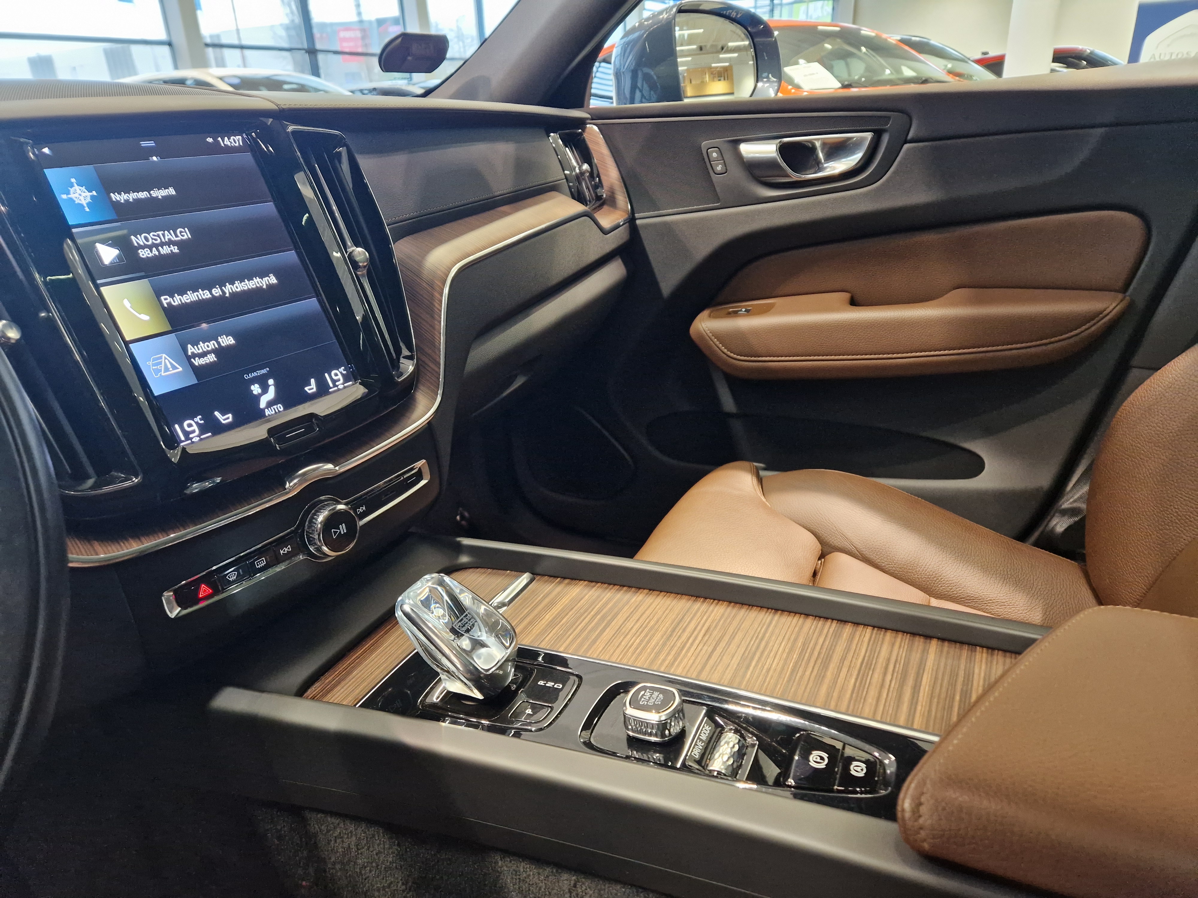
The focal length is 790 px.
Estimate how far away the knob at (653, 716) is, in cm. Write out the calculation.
Endpoints: (623, 711), (683, 712)
True size ~ 3.2 cm
Apparent size = sqrt((683 - 623)**2 + (712 - 711)**2) = 60 px
Distance = focal length * true size / apparent size = 790 * 3.2 / 60 = 42.1 cm
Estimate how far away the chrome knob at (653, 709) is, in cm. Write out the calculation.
Endpoints: (623, 712), (684, 712)
True size ~ 3.2 cm
Apparent size = 684 - 623 = 61 px
Distance = focal length * true size / apparent size = 790 * 3.2 / 61 = 41.4 cm
